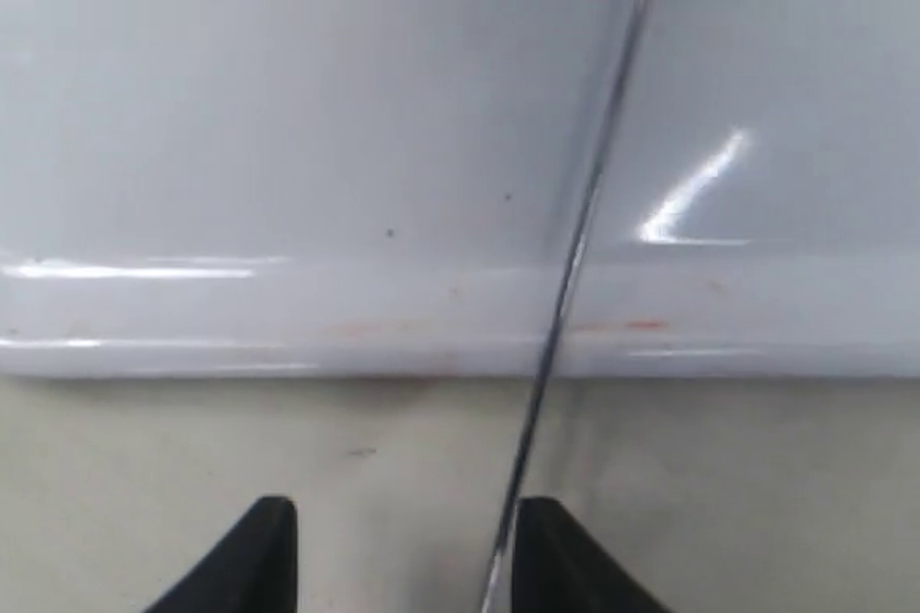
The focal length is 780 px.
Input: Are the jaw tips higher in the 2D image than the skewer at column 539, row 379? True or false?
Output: false
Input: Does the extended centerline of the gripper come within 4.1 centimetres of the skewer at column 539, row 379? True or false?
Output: true
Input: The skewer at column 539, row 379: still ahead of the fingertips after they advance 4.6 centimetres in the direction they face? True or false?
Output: false
